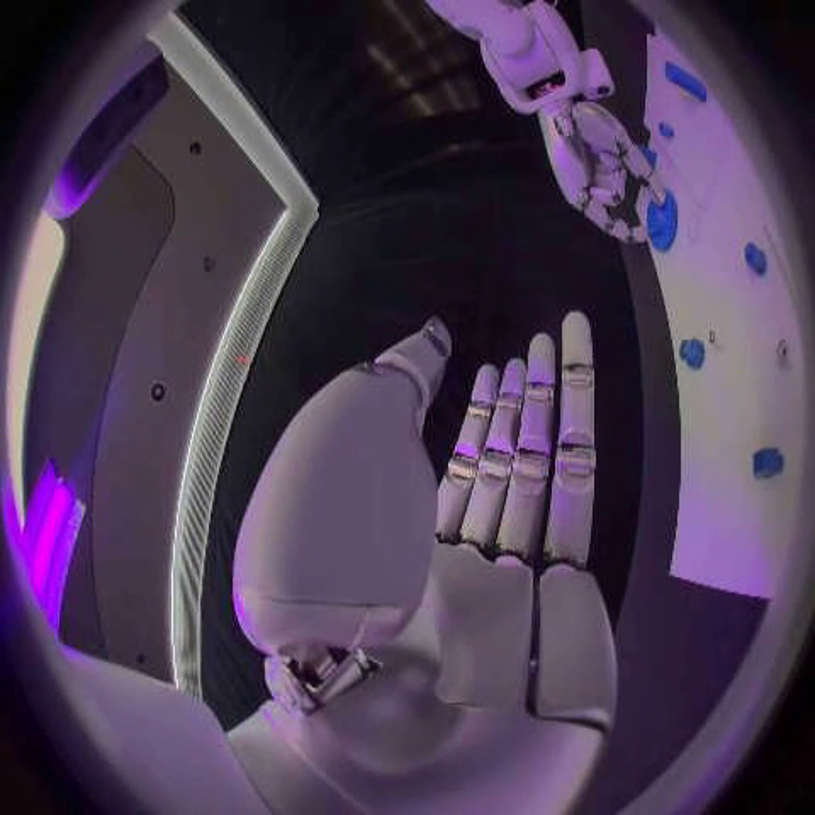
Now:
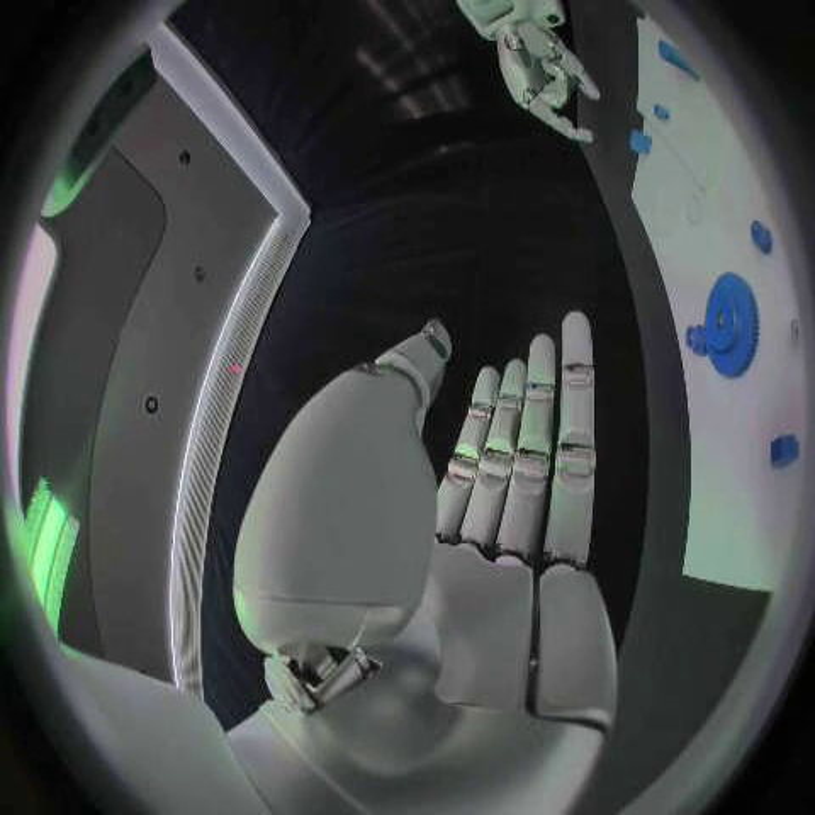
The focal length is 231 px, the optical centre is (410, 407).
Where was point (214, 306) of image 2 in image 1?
[221, 297]
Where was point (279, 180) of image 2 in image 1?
[288, 174]
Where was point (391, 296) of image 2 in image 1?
[398, 292]
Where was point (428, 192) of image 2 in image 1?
[437, 191]
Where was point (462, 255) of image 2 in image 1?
[469, 255]
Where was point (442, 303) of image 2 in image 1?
[443, 301]
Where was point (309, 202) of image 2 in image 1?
[318, 196]
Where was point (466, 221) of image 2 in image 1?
[473, 221]
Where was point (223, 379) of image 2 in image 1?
[228, 369]
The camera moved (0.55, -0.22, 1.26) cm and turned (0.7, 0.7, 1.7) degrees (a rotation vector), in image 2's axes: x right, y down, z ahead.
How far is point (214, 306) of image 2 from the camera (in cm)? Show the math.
Match in image 1: (221, 297)
Lens distortion: too large to triangulate
Estimated depth ~ 115.4 cm
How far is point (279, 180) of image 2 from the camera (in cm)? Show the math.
Match in image 1: (288, 174)
Lens distortion: too large to triangulate
Estimated depth ~ 122.2 cm
